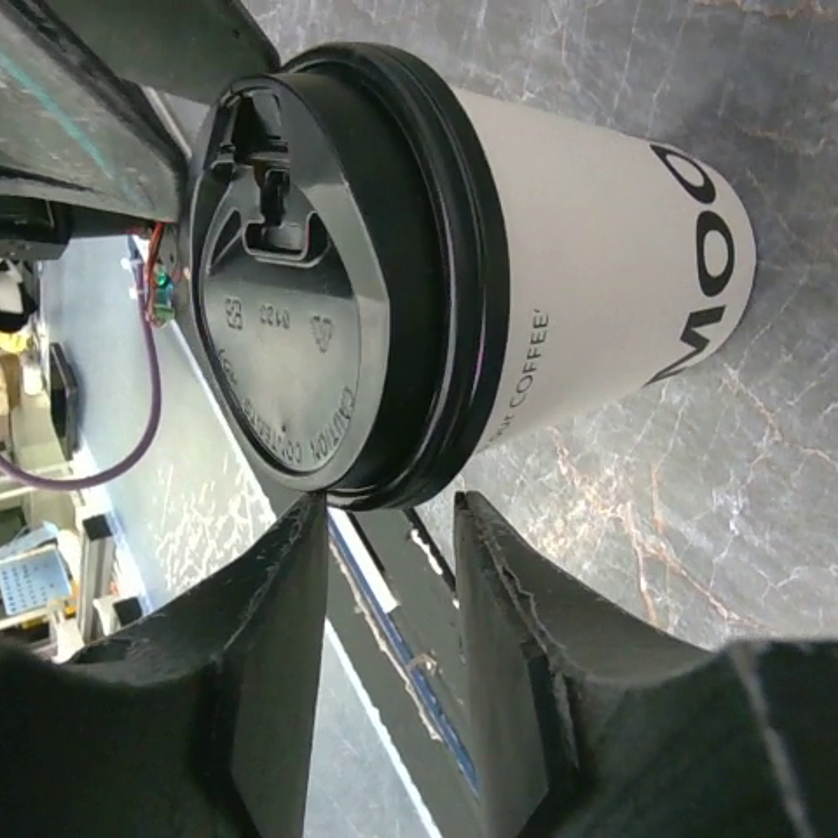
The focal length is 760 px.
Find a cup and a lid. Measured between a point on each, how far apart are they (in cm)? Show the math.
Cup: pixel (470, 261), depth ~ 11.6 cm
Lid: pixel (311, 227), depth ~ 12.4 cm
Offset in the image plane ~ 2.6 cm
Depth offset = 12.4 - 11.6 = 0.8 cm
Total distance = sqrt(offset in the image plane**2 + depth offset**2) = sqrt(2.6**2 + 0.8**2) = 2.7 cm
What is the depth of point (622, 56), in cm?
20.9
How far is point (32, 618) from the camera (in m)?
3.54
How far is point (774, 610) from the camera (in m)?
0.20
